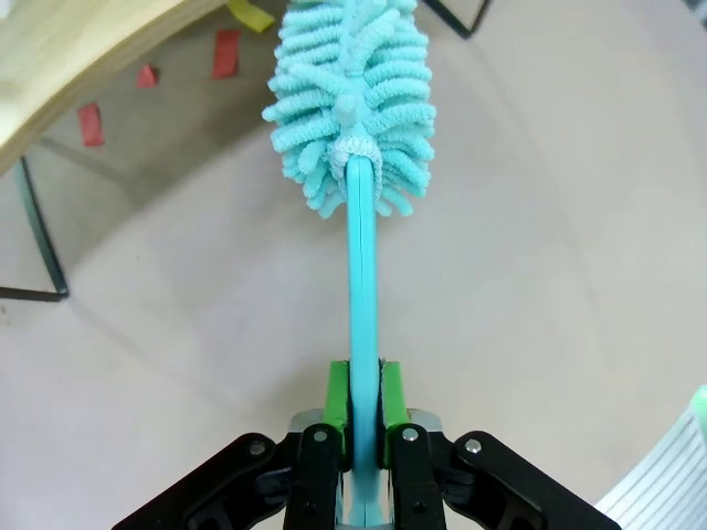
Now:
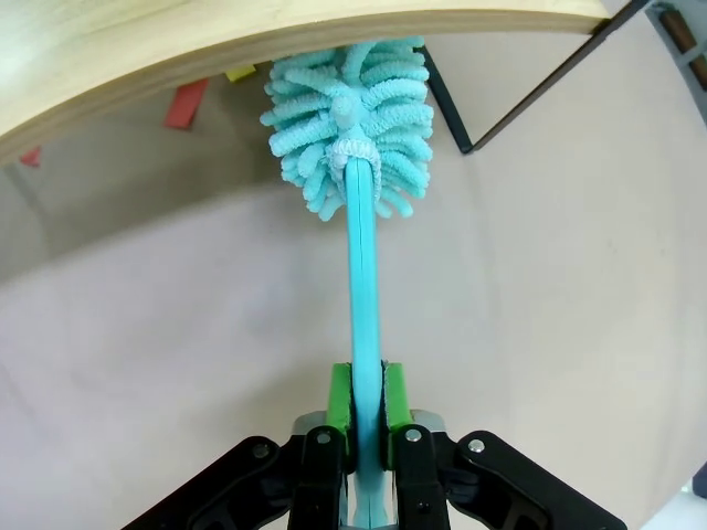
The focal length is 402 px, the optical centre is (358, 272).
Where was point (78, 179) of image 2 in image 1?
[146, 139]
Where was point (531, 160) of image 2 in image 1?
[522, 33]
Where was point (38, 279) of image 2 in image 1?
[126, 231]
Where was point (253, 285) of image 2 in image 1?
hidden
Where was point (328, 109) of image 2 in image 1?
moved
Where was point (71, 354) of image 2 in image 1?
[173, 284]
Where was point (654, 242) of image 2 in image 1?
[650, 82]
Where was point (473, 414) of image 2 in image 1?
[543, 243]
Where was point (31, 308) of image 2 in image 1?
[125, 258]
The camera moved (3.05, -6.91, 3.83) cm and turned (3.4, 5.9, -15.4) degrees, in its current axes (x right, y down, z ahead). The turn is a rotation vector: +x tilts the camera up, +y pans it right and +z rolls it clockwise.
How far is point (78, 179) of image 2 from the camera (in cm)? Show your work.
Match in image 1: (146, 139)
Lens distortion: too large to triangulate
Depth by eye: about 22.5 cm
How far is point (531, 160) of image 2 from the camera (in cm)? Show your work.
Match in image 1: (522, 33)
Lens distortion: too large to triangulate
Depth by eye: about 29.3 cm
